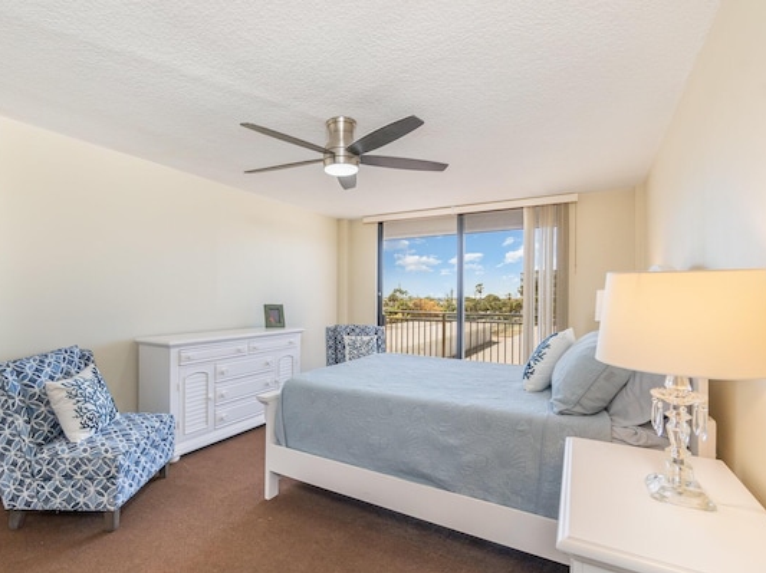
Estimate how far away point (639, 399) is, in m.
1.70
